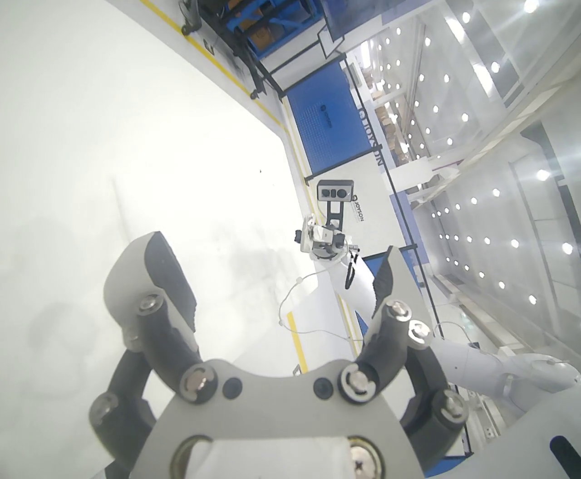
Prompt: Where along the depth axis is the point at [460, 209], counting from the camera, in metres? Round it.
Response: 5.57 metres

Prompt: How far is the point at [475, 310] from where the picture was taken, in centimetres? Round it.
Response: 505 centimetres

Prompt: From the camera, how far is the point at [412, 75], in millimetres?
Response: 4651 millimetres

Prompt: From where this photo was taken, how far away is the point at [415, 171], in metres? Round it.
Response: 5.16 metres

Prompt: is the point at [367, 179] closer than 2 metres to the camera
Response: no

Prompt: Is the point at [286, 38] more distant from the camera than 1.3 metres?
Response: yes

